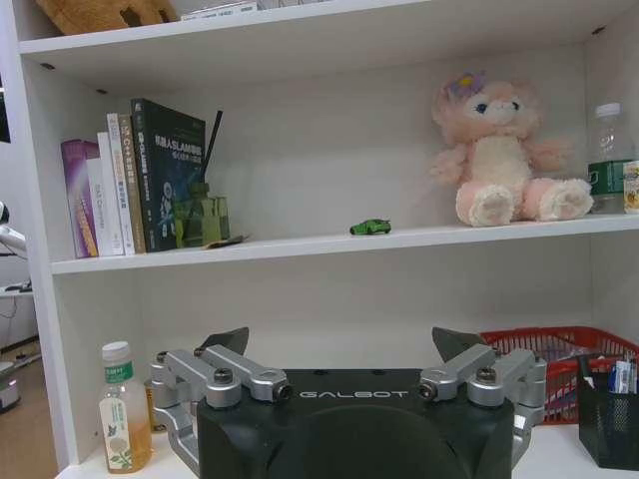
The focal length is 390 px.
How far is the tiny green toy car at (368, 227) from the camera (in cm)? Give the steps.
Physical span ~ 7.0 cm
Edges: (349, 230), (389, 224)
Apparent span = sqrt((389 - 349)**2 + (230 - 224)**2) = 40 px
Distance from the camera = focal length * physical span / apparent span = 390 * 7.0 / 40 = 68.2 cm
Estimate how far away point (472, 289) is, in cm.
81.0
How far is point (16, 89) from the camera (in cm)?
62.1
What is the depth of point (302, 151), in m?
0.82
